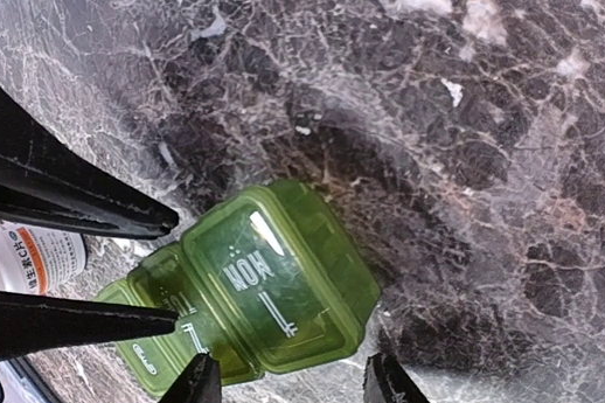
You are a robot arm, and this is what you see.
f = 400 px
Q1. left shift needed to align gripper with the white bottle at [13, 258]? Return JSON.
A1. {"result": true}

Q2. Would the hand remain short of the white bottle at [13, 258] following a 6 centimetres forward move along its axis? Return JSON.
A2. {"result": false}

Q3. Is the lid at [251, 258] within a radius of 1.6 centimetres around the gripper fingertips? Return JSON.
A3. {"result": false}

